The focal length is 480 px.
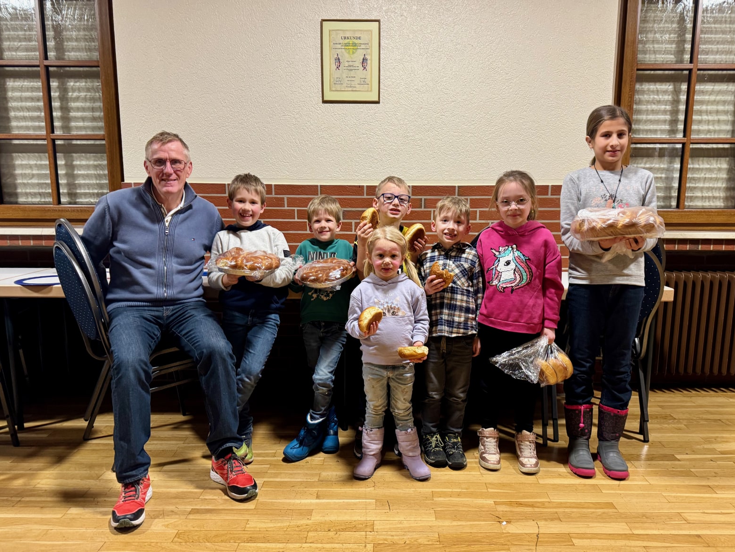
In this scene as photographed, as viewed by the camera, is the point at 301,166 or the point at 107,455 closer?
the point at 107,455

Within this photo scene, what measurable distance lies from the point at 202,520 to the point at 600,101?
3100mm

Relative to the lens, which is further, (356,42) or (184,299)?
(356,42)

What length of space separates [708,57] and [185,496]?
3.89 m

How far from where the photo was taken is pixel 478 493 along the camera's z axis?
79.8 inches

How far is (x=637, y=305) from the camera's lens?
212 cm

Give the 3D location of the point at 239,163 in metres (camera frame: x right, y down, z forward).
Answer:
(-0.80, -0.70, 2.98)

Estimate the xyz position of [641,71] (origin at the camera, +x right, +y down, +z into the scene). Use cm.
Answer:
(174, -130, 304)

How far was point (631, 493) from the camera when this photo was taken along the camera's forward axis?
2037 mm

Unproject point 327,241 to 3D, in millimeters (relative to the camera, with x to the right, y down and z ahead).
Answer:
(-200, -174, 2403)

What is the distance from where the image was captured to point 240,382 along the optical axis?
2.22 meters

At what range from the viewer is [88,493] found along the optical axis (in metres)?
2.04

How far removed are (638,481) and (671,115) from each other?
232 cm

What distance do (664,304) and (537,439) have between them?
1.33m

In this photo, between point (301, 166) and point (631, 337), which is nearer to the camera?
point (631, 337)

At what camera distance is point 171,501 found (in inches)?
77.9

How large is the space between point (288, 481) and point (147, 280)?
1.09 metres

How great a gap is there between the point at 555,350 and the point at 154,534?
1.78 m

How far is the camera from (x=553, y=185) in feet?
9.77

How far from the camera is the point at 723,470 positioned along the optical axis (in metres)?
2.22

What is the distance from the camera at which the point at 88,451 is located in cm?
238
